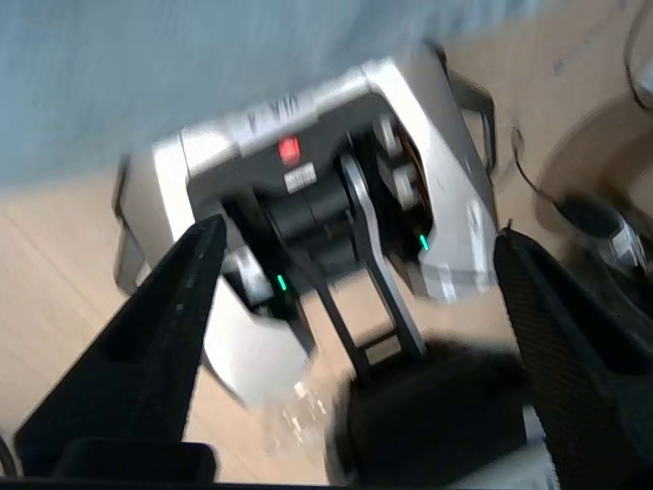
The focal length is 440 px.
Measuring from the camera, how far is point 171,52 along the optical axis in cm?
15.5

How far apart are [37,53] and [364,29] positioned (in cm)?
11.8

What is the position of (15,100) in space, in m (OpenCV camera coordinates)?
(-0.103, -0.048, 0.145)

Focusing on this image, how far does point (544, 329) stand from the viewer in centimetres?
9.7

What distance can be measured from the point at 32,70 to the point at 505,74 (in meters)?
0.942

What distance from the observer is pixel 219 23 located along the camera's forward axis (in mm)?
153

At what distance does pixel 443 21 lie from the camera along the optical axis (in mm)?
195

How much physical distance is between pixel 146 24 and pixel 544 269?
0.140m

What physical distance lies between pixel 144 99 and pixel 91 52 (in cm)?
2.9

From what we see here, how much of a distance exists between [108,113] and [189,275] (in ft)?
0.337

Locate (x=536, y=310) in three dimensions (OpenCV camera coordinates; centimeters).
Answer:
(4.7, 1.5, 9.9)

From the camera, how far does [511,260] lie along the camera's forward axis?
0.113 meters

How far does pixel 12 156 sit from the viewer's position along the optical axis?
167 millimetres

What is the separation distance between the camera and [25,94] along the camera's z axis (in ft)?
0.477

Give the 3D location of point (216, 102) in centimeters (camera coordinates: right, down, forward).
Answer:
(-4.7, -6.1, 19.0)

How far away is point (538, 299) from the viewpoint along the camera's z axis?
0.321ft

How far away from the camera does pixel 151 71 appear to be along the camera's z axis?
6.24 inches

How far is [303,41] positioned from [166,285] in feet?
0.390
